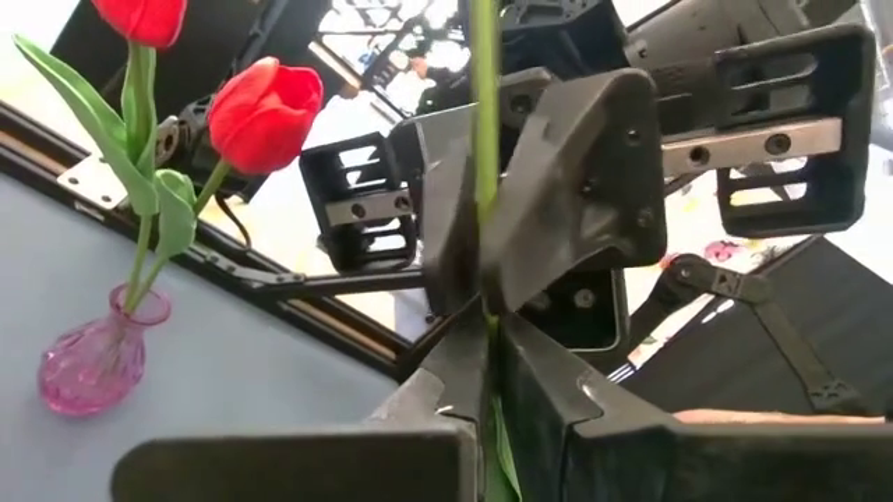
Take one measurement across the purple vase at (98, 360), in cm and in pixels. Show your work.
True size ≈ 10.5 cm
Edge pixels: (51, 408), (162, 296)
Size in the image = √((162 - 51)² + (408 - 296)²) = 158 px
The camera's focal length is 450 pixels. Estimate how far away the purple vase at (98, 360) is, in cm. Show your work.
Distance = focal length · true size / size in the image = 450 · 10.5 / 158 = 29.9 cm
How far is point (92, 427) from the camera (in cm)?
32.9
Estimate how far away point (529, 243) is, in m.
0.110
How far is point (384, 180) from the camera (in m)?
0.178
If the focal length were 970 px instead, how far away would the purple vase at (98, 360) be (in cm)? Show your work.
Distance = focal length · true size / size in the image = 970 · 10.5 / 158 = 64.5 cm
